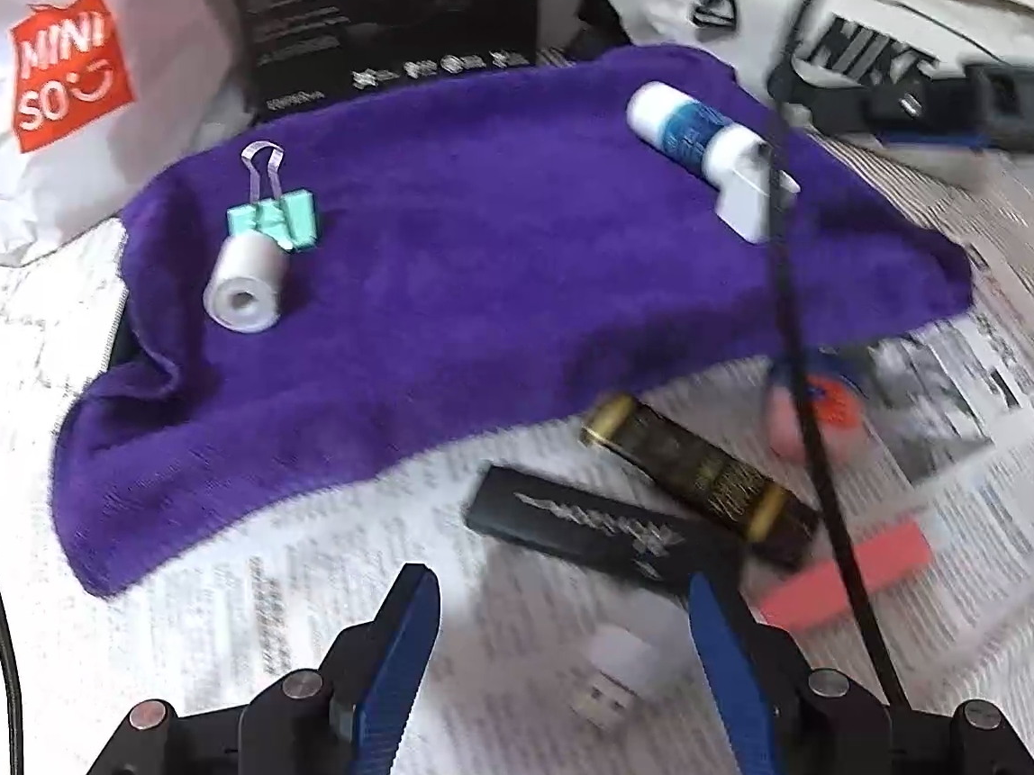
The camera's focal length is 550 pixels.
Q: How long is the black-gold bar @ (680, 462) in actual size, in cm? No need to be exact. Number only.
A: 8
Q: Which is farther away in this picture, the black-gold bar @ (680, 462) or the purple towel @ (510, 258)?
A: purple towel
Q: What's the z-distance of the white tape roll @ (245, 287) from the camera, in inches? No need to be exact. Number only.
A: 7
